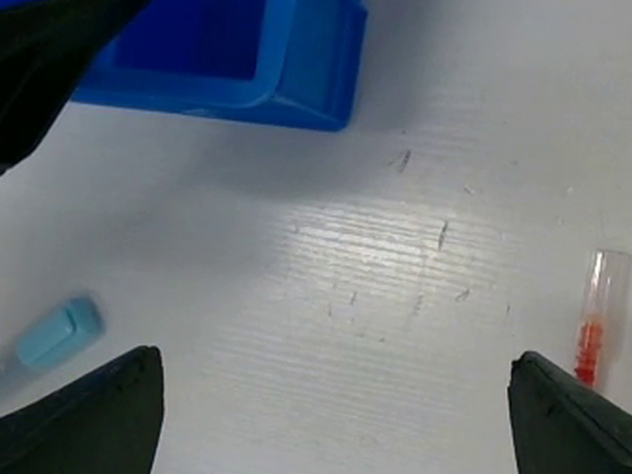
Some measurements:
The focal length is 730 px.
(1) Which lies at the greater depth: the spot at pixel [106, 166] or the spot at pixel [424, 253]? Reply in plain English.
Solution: From the camera's viewpoint, the farther of the spot at pixel [106, 166] and the spot at pixel [424, 253] is the spot at pixel [106, 166].
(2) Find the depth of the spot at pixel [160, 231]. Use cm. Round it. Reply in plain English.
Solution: The spot at pixel [160, 231] has a depth from the camera of 38 centimetres.
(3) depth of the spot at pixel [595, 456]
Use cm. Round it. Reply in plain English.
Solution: The spot at pixel [595, 456] lies at roughly 9 centimetres from the camera.
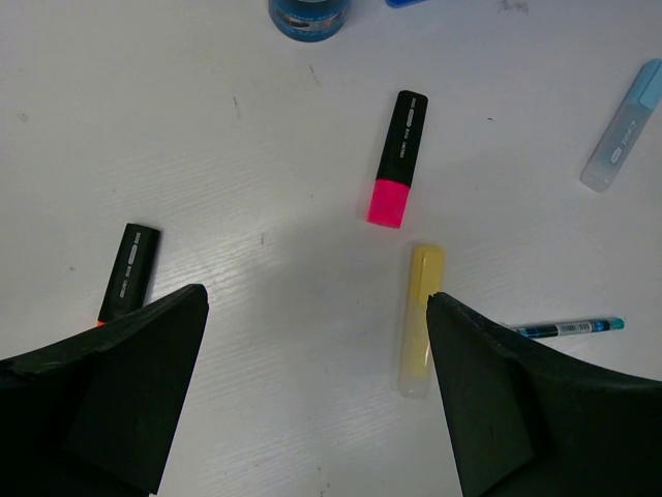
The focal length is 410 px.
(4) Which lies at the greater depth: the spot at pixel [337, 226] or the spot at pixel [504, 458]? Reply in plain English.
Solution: From the camera's viewpoint, the farther of the spot at pixel [337, 226] and the spot at pixel [504, 458] is the spot at pixel [337, 226].
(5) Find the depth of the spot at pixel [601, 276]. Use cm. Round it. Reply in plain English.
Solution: The spot at pixel [601, 276] has a depth from the camera of 34 centimetres.
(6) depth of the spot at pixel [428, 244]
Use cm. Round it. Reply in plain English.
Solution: The spot at pixel [428, 244] lies at roughly 32 centimetres from the camera.
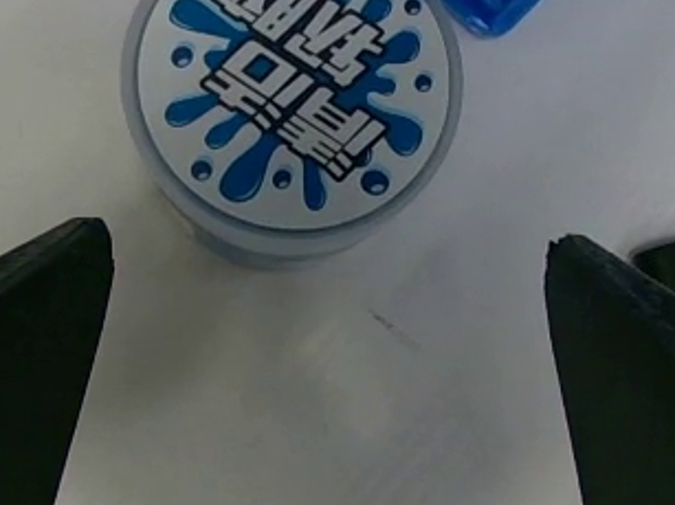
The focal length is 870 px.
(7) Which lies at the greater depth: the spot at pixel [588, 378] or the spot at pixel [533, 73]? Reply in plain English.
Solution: From the camera's viewpoint, the farther of the spot at pixel [588, 378] and the spot at pixel [533, 73] is the spot at pixel [533, 73].
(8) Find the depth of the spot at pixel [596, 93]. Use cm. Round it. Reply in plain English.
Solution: The spot at pixel [596, 93] has a depth from the camera of 24 centimetres.
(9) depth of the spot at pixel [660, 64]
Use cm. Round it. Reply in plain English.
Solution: The spot at pixel [660, 64] lies at roughly 24 centimetres from the camera.
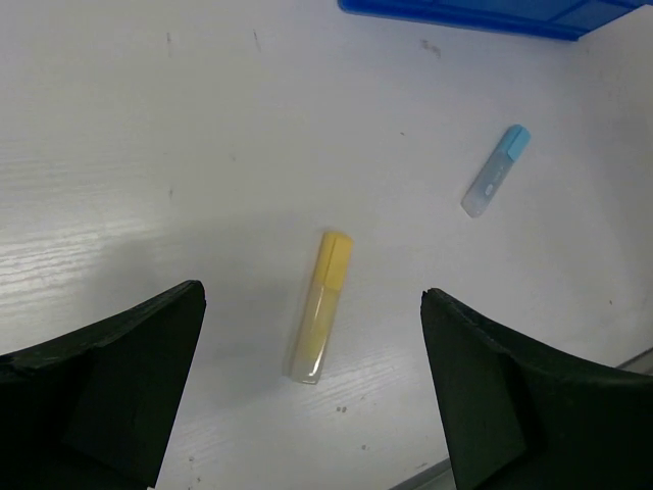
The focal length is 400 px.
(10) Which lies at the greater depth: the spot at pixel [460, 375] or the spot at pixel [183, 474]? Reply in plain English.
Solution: From the camera's viewpoint, the farther of the spot at pixel [460, 375] and the spot at pixel [183, 474] is the spot at pixel [183, 474].
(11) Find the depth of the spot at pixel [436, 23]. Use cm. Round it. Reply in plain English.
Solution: The spot at pixel [436, 23] has a depth from the camera of 38 centimetres.
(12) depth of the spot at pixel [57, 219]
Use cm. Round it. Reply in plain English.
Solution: The spot at pixel [57, 219] lies at roughly 24 centimetres from the camera.
